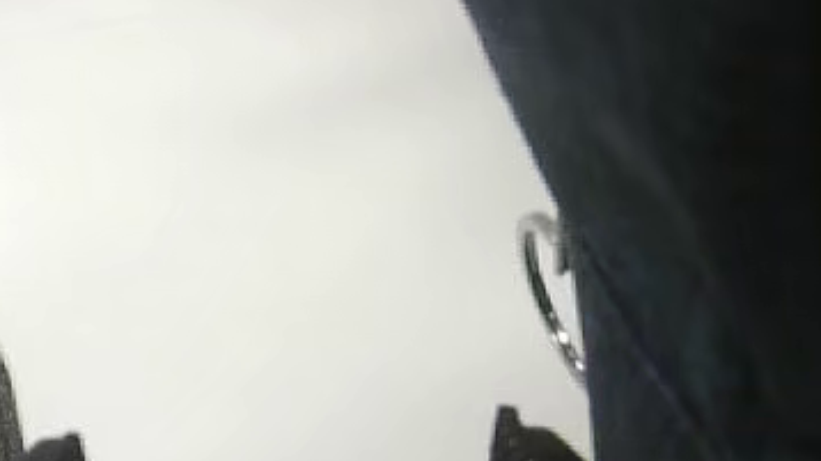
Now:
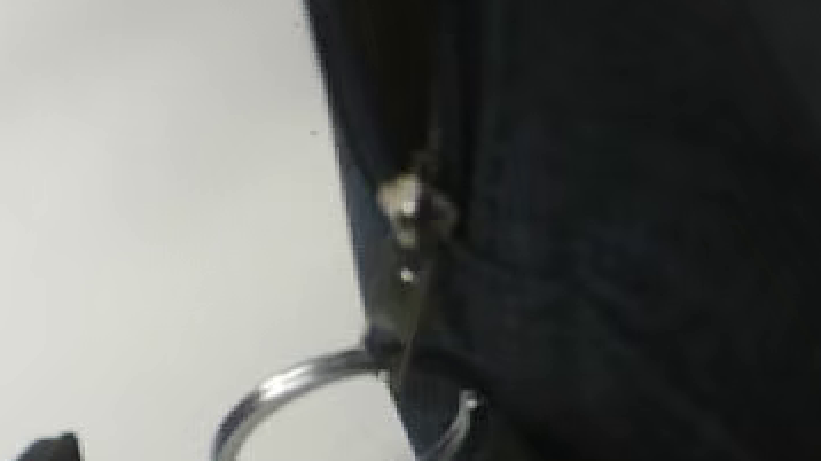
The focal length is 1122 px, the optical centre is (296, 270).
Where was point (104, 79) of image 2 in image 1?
[445, 114]
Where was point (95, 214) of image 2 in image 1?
[426, 212]
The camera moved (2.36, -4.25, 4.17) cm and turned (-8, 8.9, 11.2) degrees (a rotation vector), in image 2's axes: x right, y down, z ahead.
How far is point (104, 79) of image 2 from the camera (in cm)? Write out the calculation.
Match in image 1: (445, 114)
Lens distortion: small
With the camera's turn undone = (445, 114) rotated by (8, -8.9, -11.2) degrees = (223, -57)
Parallax in y = -57 − 79 = -136 px
Pixels from centre = -57 − 270 = -327 px
Depth = (focal length × move down − pixels from centre × move ahead) ÷ parallax = (1122 × (-4.25) − (-327) × 4.17) ÷ (-136) = (-4768.5 − (-1363.59)) ÷ (-136) = -3404.91 ÷ (-136) = 25.0 cm
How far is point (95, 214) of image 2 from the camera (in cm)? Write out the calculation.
Match in image 1: (426, 212)
Lens distortion: small
With the camera's turn undone = (426, 212) rotated by (8, -8.9, -11.2) degrees = (223, 47)
Parallax in y = 47 − 214 = -167 px
Pixels from centre = 47 − 270 = -223 px
Depth = (focal length × move down − pixels from centre × move ahead) ÷ parallax = (1122 × (-4.25) − (-223) × 4.17) ÷ (-167) = (-4768.5 − (-929.91)) ÷ (-167) = -3838.59 ÷ (-167) = 23.0 cm
